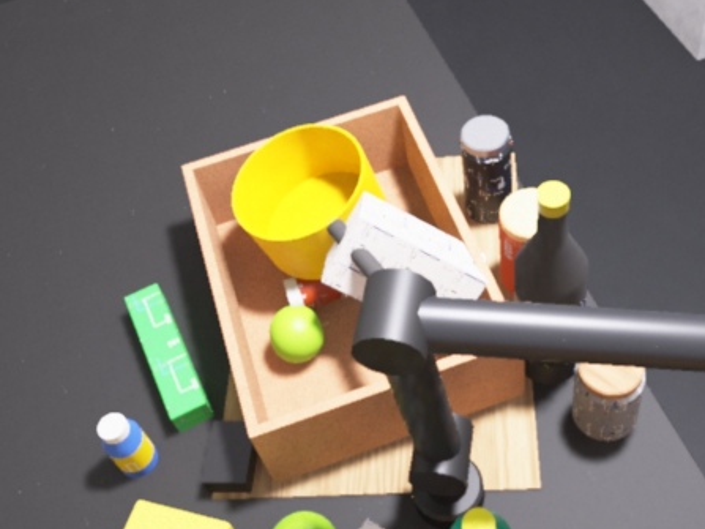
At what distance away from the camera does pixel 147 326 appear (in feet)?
3.817

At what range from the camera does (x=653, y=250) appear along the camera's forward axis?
2.273 meters

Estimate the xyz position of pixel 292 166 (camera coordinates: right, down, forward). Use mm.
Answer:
(-77, -127, 1205)

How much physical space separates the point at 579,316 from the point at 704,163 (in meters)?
1.891

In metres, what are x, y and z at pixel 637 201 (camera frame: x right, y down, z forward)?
(0.744, -0.164, 2.367)

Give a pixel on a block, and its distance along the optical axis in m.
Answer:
(229, 458), 1.047 m

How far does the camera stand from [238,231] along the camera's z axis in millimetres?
1270

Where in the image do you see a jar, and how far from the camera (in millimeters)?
[606,400], 945 millimeters

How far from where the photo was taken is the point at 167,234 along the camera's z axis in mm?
1293

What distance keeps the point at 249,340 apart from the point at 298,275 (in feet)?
0.335

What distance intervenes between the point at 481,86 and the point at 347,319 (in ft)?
5.557

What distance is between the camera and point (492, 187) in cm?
114.5

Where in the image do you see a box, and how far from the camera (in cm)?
(169, 359), 113.0 cm

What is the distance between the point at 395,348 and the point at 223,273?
48.2 centimetres

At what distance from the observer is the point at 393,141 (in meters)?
1.251

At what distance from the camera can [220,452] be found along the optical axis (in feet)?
3.455

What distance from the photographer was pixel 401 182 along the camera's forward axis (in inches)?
50.24
